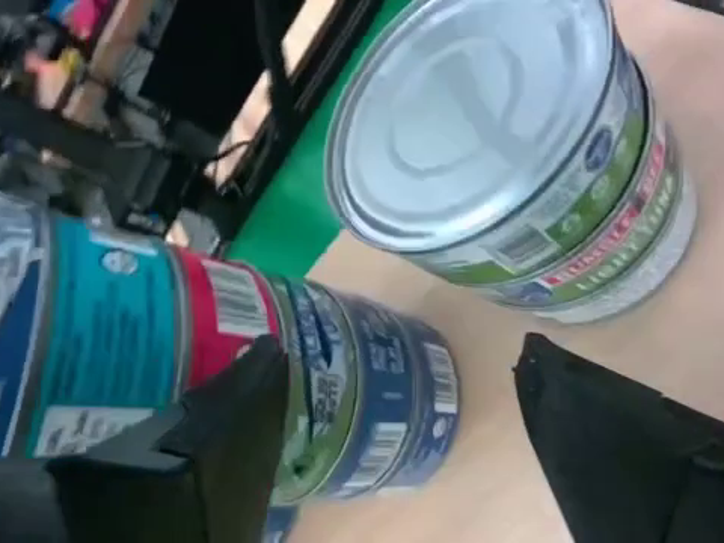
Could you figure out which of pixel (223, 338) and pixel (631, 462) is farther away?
That's pixel (223, 338).
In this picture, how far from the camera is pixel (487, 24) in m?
Maybe 0.137 meters.
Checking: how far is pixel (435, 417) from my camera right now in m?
Close to 0.190 meters.
